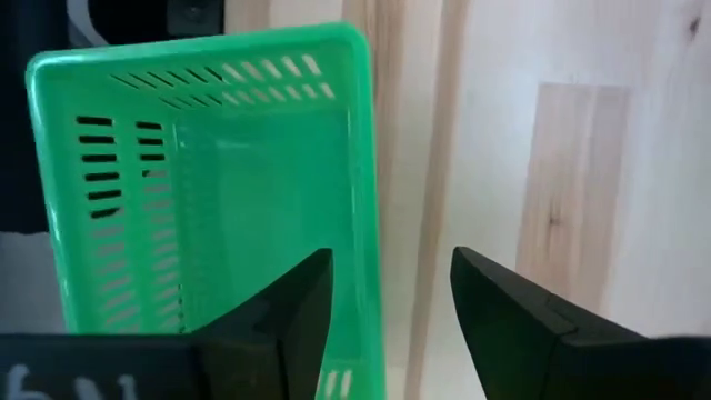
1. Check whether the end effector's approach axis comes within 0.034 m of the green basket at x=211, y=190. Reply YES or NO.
NO
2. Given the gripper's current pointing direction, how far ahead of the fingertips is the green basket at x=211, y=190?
The green basket at x=211, y=190 is 0.069 m ahead.
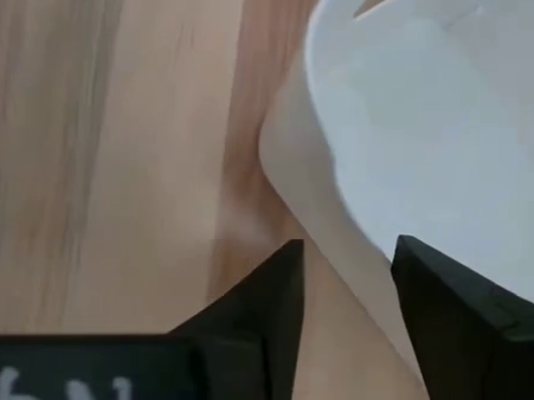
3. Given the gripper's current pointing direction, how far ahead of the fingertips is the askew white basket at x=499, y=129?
The askew white basket at x=499, y=129 is 0.100 m ahead.
